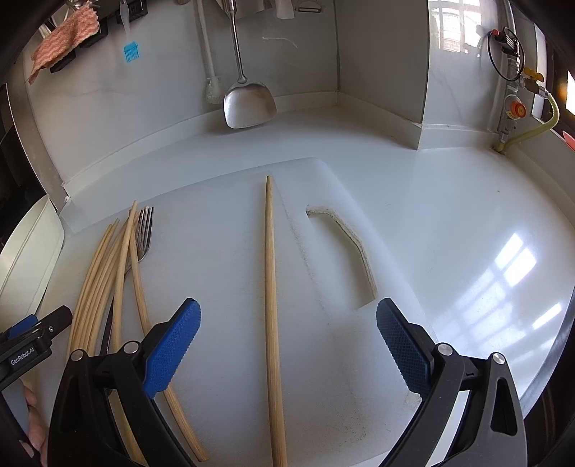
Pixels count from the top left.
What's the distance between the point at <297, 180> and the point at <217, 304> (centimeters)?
14.2 centimeters

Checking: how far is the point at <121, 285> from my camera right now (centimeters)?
13.4 centimeters

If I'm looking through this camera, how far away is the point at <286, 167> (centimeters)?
23.6 centimeters

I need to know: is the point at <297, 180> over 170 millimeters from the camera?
yes

